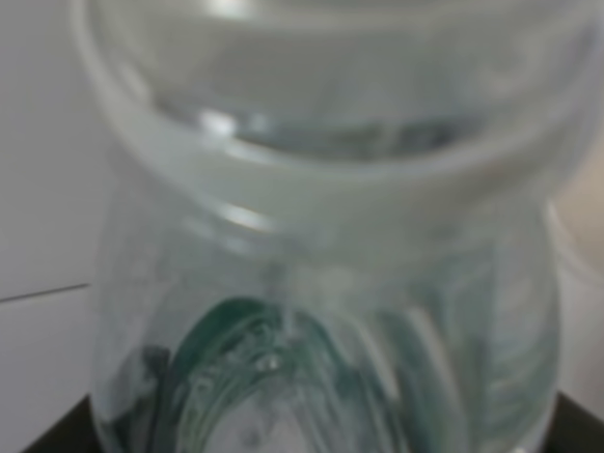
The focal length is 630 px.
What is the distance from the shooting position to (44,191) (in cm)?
29.8

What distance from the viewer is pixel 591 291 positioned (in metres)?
0.283

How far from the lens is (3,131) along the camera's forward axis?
0.270 meters

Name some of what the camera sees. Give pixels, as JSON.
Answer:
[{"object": "drink", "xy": [323, 292]}]

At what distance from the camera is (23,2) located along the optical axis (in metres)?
0.250

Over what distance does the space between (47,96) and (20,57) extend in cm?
2.2

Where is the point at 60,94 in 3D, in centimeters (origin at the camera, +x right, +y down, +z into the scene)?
(-10.6, -5.8, 27.8)

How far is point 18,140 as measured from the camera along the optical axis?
276mm

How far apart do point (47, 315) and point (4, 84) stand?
13.1 cm

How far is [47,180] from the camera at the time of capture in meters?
0.295

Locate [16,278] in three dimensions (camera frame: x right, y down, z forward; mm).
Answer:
(-146, 26, 322)

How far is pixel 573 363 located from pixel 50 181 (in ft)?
0.851

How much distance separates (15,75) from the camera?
26.0cm

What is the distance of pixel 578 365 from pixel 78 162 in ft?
0.829

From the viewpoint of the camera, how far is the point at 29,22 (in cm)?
25.4
